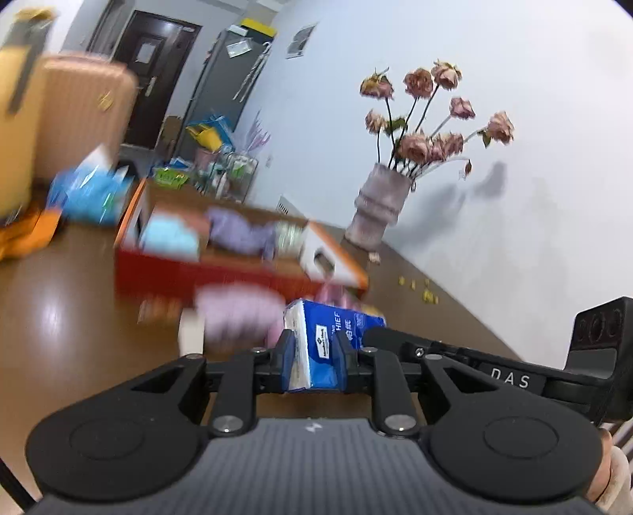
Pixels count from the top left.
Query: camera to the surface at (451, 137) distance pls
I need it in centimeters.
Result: 61.9 centimeters
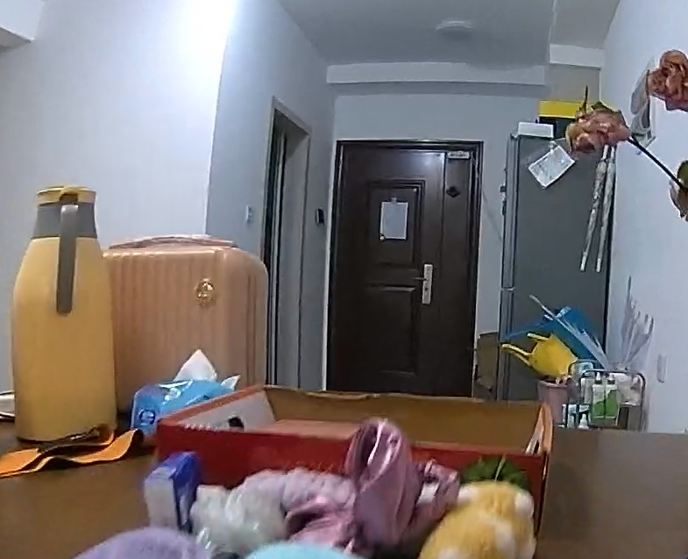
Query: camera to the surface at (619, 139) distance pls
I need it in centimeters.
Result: 67.1 centimeters
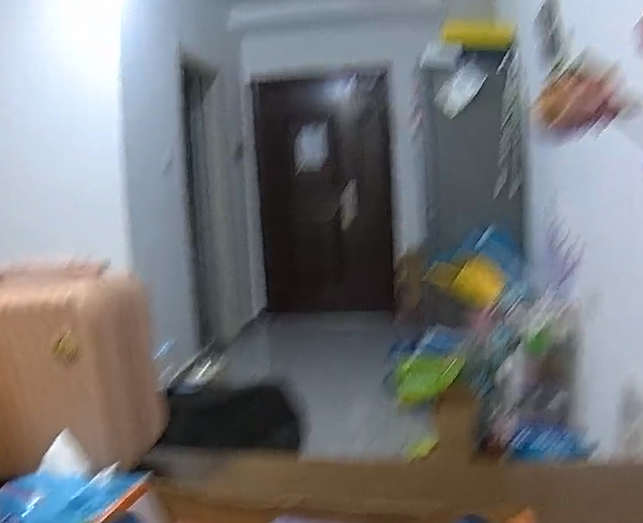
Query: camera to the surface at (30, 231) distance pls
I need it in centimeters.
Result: 279.8 centimeters
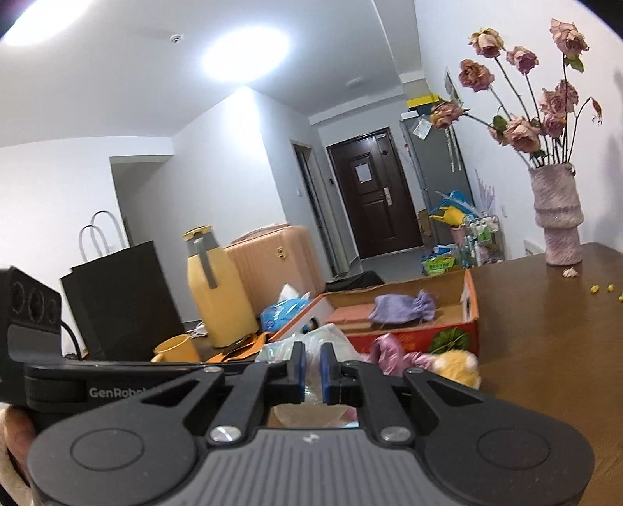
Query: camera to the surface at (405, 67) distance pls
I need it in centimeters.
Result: 270.9 centimeters
